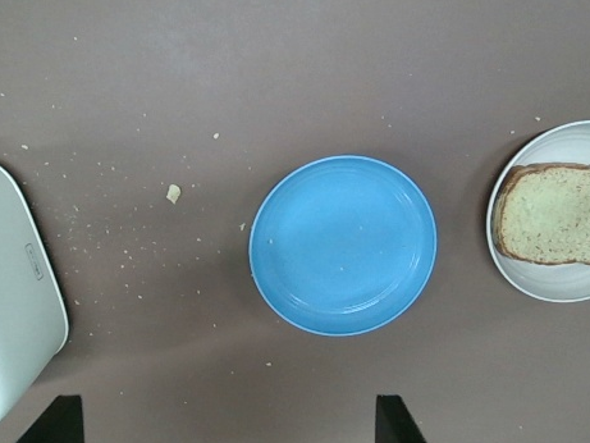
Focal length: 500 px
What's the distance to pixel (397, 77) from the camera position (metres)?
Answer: 0.510 metres.
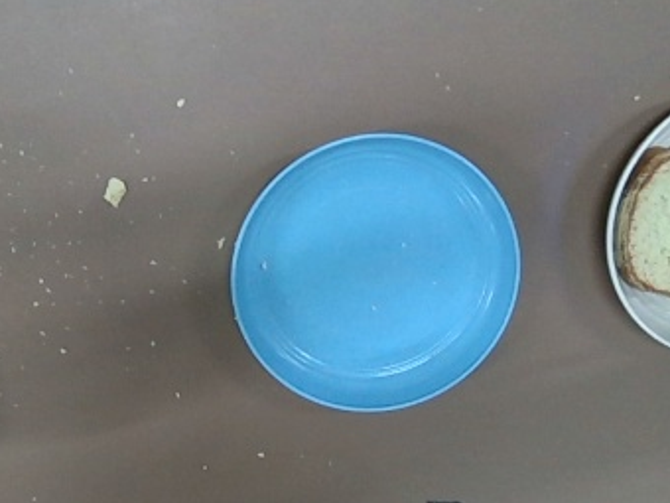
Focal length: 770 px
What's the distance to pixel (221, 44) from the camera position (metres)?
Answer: 0.491 metres.
